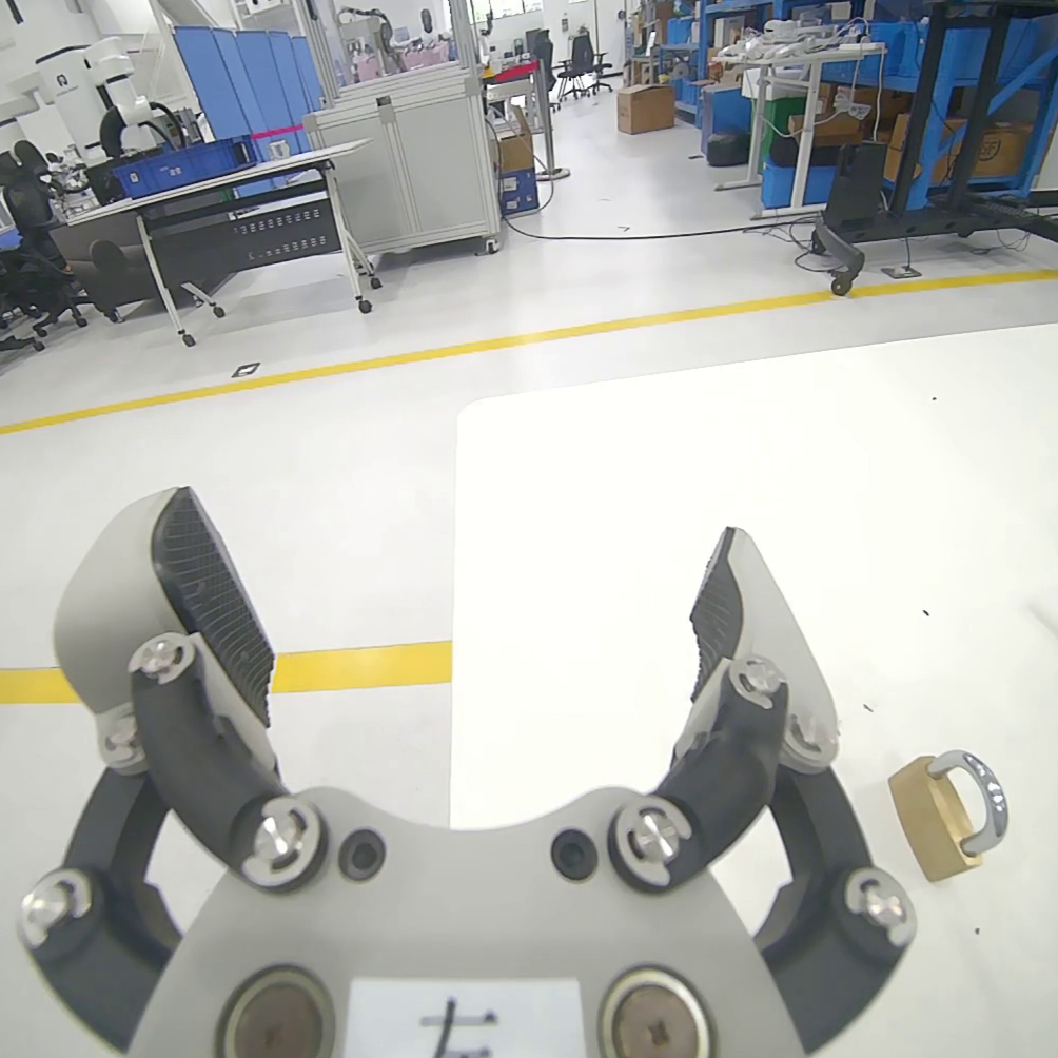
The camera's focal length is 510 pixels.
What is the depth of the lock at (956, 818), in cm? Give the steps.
True span ~ 4.7 cm
Edges: (931, 755), (976, 867)
Span in the image = sqrt((976 - 931)**2 + (867 - 755)**2) = 121 px
Depth = focal length * true span / span in the image = 510 * 4.7 / 121 = 19.8 cm
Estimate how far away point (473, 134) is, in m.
2.67
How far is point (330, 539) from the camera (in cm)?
145.2
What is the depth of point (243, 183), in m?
2.40
